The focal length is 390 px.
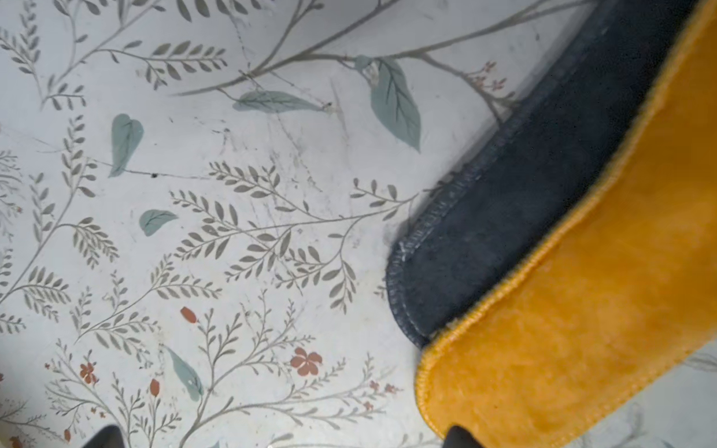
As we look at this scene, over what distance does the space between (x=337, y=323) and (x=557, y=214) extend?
92 millimetres

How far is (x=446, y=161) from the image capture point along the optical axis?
6.14 inches

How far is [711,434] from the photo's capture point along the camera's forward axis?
16.0 centimetres

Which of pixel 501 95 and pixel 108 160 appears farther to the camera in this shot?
pixel 108 160

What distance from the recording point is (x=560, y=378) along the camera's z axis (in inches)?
6.05

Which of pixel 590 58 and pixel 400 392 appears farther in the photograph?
pixel 400 392

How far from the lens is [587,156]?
14.3 centimetres

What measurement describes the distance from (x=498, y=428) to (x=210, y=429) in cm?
13.9

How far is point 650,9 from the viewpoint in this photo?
0.14 meters

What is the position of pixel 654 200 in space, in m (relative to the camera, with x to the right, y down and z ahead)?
(0.087, -0.007, 0.137)

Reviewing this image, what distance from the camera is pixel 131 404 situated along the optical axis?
0.20 metres

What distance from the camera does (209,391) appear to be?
19.2cm

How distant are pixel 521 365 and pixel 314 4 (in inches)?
5.85

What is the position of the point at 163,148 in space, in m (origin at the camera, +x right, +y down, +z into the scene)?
(-0.094, -0.034, 0.172)

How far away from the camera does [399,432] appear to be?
17.9 centimetres

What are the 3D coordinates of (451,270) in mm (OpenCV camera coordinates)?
(33, 16, 157)

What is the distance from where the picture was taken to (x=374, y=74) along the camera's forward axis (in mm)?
154

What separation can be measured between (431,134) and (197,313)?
0.439 ft

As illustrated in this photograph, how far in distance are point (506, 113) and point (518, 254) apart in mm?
47

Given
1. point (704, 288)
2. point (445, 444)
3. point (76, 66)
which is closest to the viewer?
point (445, 444)

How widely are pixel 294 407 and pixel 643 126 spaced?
16.7 cm

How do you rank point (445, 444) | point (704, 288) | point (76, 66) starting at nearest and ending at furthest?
point (445, 444), point (704, 288), point (76, 66)

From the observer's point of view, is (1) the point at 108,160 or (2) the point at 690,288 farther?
(1) the point at 108,160
